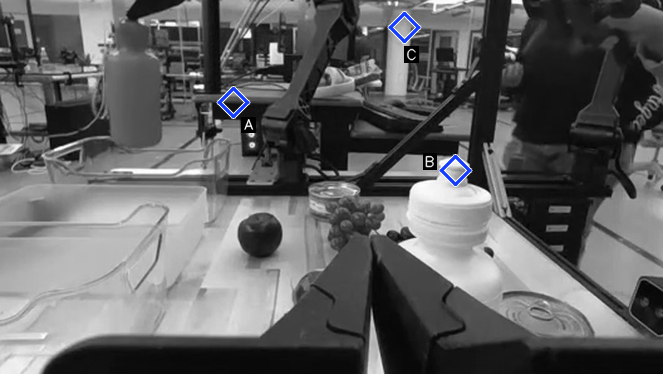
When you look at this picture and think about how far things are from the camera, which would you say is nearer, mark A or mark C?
mark A
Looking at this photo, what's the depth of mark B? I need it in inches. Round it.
9
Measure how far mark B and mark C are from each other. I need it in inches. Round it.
176
